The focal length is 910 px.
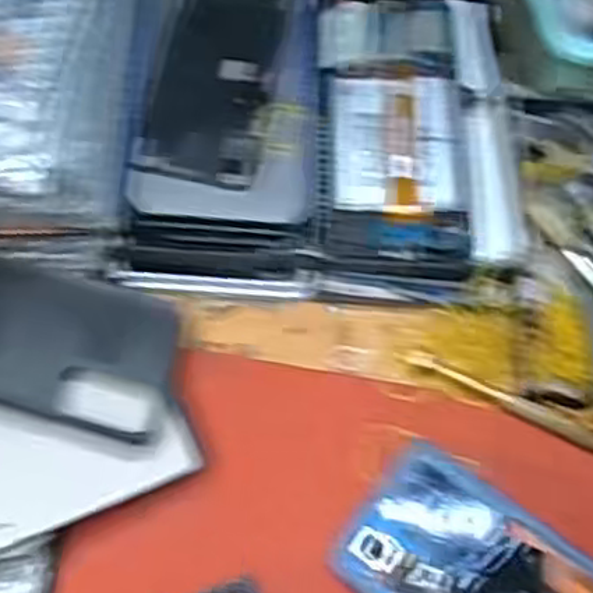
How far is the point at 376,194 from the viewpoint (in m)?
0.46

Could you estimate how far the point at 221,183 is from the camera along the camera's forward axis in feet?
1.49

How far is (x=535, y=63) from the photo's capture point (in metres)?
0.51

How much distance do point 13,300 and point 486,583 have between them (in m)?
0.23

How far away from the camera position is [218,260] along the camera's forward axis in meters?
0.46

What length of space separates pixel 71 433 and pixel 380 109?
0.738ft

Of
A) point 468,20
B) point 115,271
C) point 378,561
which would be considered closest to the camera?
point 378,561

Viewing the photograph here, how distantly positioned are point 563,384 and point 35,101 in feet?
0.89

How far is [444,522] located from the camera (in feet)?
1.36

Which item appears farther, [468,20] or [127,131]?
[468,20]

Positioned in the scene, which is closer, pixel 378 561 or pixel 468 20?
pixel 378 561

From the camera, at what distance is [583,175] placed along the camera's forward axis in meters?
0.51

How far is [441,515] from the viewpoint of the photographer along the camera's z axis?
1.363ft

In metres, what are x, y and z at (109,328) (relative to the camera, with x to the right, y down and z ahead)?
(-0.084, 0.014, 0.407)

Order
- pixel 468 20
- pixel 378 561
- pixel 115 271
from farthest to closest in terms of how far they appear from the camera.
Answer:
pixel 468 20 > pixel 115 271 > pixel 378 561

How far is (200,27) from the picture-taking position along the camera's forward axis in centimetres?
48.4

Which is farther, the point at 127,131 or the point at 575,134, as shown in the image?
the point at 575,134

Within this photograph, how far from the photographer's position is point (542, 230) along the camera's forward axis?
1.572 ft

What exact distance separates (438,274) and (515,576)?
0.13m

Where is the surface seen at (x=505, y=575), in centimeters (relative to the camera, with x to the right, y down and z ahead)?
(8.2, 11.1, 40.6)

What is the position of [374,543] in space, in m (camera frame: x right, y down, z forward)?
(0.030, 0.102, 0.408)

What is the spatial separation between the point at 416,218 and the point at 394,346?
6.3 centimetres

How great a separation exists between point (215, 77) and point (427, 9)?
12.4cm
